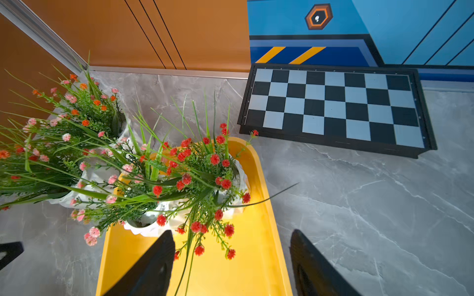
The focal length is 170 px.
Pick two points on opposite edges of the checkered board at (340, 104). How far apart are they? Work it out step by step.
Real span: about 15.9 cm
Edges: (335, 145), (346, 67)
Span in pixels = sqrt((346 - 335)^2 + (145 - 67)^2) = 79 px
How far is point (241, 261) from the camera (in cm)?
26.6
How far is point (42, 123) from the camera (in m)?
0.230
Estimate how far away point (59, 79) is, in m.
0.554
